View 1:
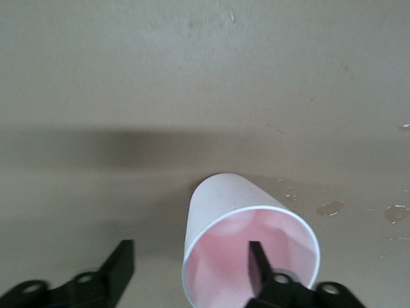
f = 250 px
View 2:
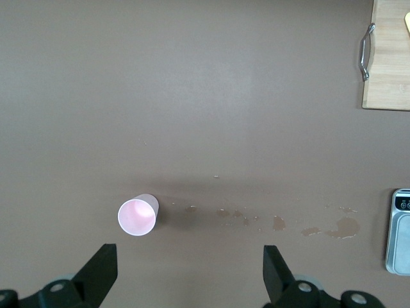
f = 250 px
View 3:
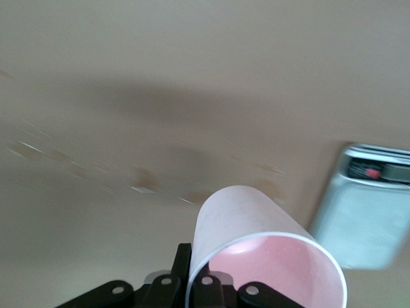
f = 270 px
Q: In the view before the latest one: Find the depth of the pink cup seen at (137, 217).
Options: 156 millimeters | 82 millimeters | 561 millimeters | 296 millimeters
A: 561 millimeters
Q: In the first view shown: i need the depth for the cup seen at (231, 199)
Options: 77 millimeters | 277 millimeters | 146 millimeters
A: 146 millimeters
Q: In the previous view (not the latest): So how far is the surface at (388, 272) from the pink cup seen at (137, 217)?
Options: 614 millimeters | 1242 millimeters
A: 614 millimeters
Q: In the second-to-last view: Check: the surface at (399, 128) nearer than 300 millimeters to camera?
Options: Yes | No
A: No
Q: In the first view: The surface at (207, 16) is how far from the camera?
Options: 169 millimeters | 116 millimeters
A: 169 millimeters
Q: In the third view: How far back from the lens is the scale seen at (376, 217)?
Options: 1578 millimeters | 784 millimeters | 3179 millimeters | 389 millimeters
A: 389 millimeters
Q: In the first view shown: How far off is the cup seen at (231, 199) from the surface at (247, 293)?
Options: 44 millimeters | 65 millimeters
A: 65 millimeters
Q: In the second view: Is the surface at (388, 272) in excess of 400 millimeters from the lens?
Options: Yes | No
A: Yes
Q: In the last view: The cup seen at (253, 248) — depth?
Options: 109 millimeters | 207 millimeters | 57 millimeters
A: 207 millimeters
